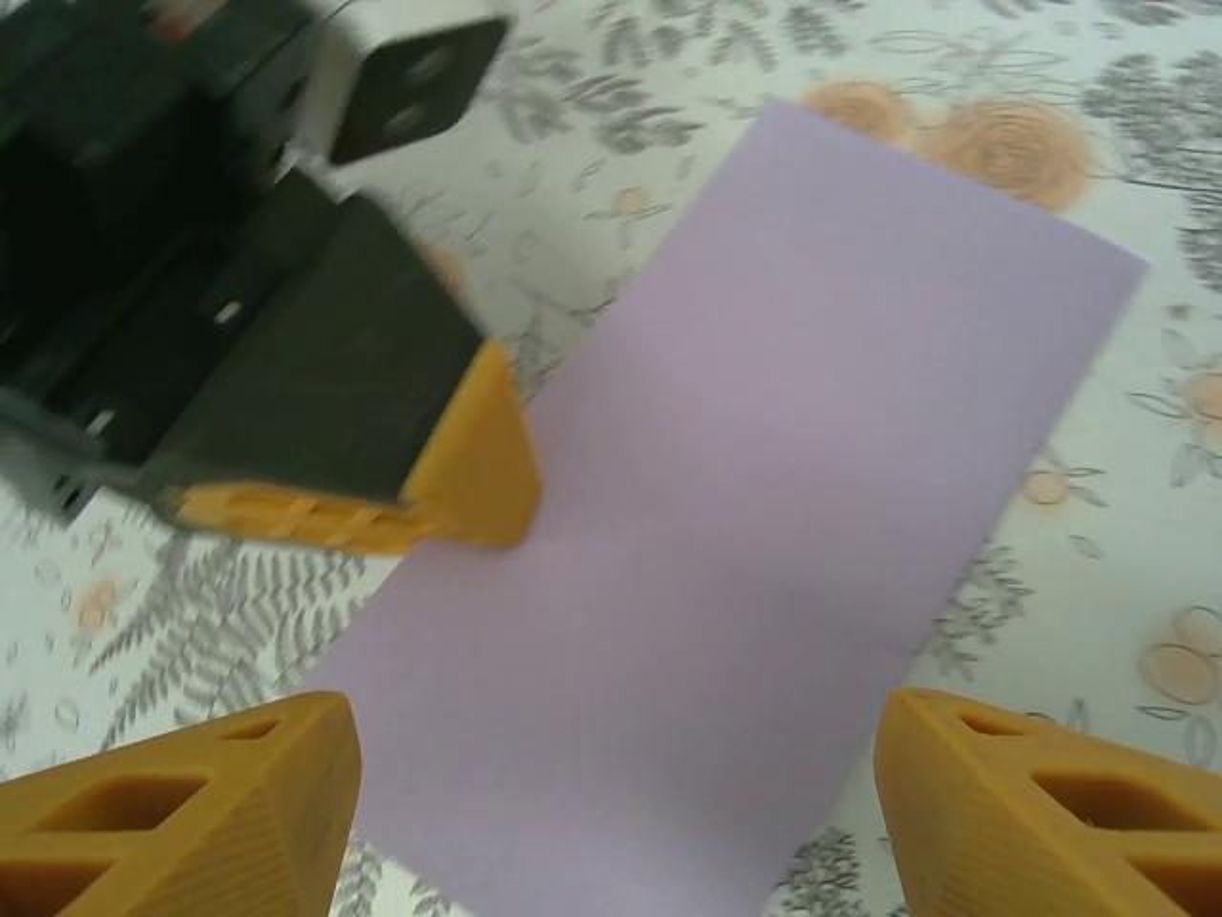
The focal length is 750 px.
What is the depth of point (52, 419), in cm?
10.3
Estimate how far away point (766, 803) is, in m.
0.156
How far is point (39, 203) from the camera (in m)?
0.095
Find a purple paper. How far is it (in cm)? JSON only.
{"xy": [617, 711], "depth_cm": 17.0}
